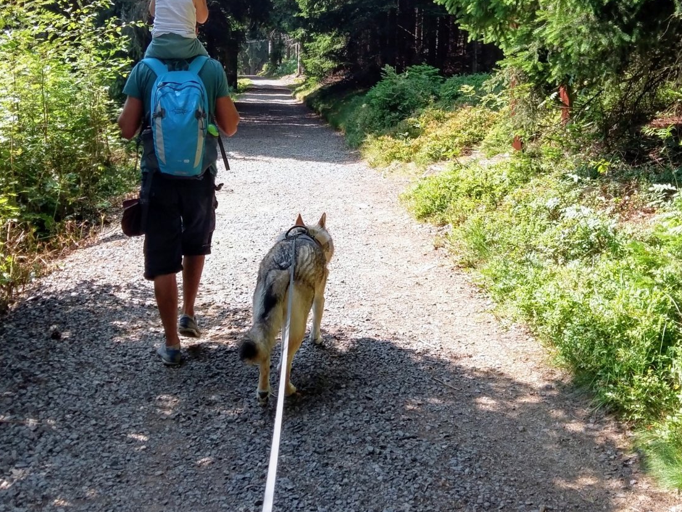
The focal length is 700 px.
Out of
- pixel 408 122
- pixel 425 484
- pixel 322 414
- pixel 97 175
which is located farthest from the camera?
pixel 408 122

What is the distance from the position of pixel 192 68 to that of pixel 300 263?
4.35 feet

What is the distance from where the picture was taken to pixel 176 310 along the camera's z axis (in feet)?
15.5

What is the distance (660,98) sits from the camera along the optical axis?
733cm

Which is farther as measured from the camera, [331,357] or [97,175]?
[97,175]

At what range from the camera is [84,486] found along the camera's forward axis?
139 inches

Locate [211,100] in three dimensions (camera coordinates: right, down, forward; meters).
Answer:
(-0.79, -0.96, 4.26)

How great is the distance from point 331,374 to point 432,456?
3.50 feet

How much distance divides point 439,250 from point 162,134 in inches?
153

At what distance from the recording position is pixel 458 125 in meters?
12.3

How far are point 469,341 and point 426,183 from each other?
4212 millimetres

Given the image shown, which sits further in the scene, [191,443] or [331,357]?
[331,357]

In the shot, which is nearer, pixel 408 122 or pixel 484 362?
pixel 484 362

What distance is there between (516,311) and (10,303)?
3878 mm

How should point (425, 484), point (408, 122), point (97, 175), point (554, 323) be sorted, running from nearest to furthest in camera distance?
point (425, 484) → point (554, 323) → point (97, 175) → point (408, 122)

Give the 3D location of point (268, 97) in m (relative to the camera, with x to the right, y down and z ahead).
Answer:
(-3.49, -7.66, 33.49)

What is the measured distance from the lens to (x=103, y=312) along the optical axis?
5.58 metres

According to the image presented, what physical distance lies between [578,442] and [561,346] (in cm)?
90

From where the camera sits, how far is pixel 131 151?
32.6ft

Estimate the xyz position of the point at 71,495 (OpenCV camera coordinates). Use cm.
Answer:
(-123, 108, 346)

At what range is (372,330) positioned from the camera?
540cm

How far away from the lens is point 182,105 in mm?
4011

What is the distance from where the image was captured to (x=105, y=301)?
5802 mm
